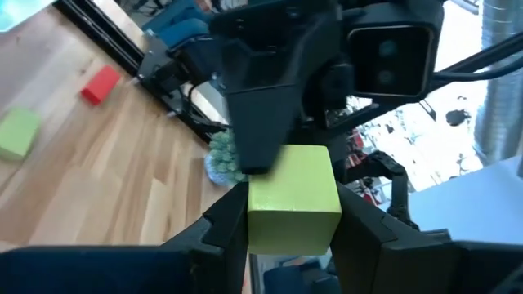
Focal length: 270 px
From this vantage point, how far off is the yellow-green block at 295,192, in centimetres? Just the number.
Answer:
8.5
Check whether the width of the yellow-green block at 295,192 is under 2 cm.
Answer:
No
